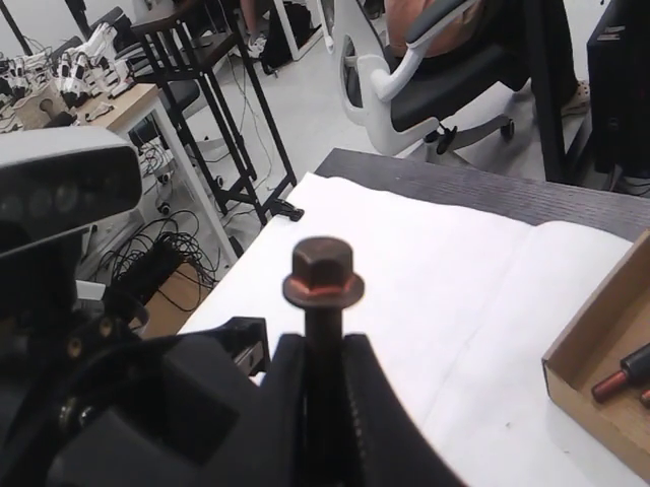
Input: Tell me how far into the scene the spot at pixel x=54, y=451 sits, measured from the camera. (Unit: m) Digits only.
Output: 0.124
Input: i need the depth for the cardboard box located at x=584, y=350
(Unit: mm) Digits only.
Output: 398
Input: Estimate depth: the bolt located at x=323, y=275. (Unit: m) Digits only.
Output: 0.108
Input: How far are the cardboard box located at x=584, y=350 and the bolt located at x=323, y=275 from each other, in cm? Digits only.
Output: 36.1
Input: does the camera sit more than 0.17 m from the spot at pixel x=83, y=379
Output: no
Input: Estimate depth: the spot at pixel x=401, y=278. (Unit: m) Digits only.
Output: 0.531
